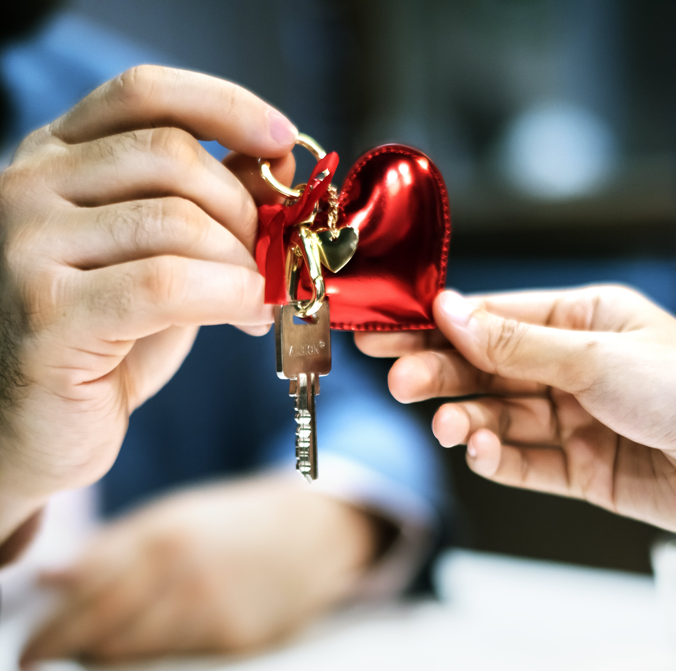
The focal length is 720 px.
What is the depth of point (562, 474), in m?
0.273
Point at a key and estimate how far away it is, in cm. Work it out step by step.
Position in the image: (303, 373)
Endpoints: (292, 303), (308, 481)
Size in pixels = √((308 − 292)² + (481 − 303)²) = 179 px
Physical size ≈ 5.5 cm
Distance = focal length × physical size ÷ size in pixels = 720 × 5.5 ÷ 179 = 22.1 cm
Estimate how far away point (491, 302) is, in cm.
28.1
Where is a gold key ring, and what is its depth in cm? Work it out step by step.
Position in the image: (276, 182)
Endpoints: (271, 188), (316, 141)
Size in pixels = √((316 − 271)² + (188 − 141)²) = 65 px
Physical size ≈ 2.1 cm
Distance = focal length × physical size ÷ size in pixels = 720 × 2.1 ÷ 65 = 23.3 cm
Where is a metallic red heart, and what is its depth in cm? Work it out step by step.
Position in the image: (391, 243)
Endpoints: (377, 329), (407, 147)
Size in pixels = √((407 − 377)² + (329 − 147)²) = 184 px
Physical size ≈ 5.9 cm
Distance = focal length × physical size ÷ size in pixels = 720 × 5.9 ÷ 184 = 23.1 cm
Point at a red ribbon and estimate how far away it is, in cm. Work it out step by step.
Position in the image: (280, 224)
Endpoints: (265, 301), (333, 151)
Size in pixels = √((333 − 265)² + (301 − 151)²) = 165 px
Physical size ≈ 5.1 cm
Distance = focal length × physical size ÷ size in pixels = 720 × 5.1 ÷ 165 = 22.3 cm
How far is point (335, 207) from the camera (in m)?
0.230
